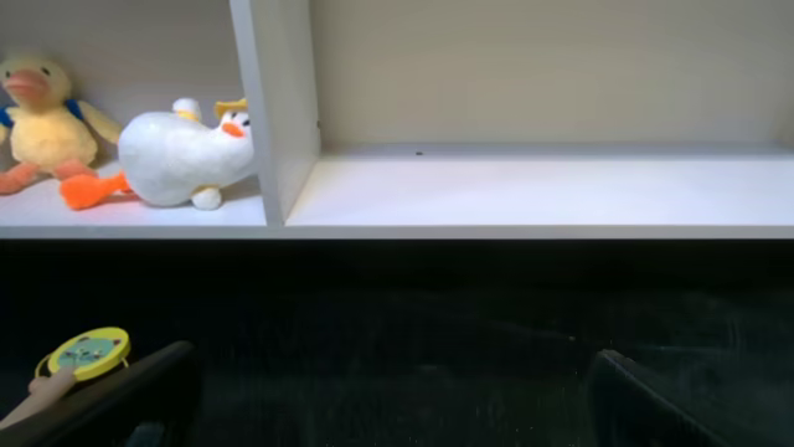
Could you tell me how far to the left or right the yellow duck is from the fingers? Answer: Left: 32.9 centimeters
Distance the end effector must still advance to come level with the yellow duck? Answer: 29.5 centimeters
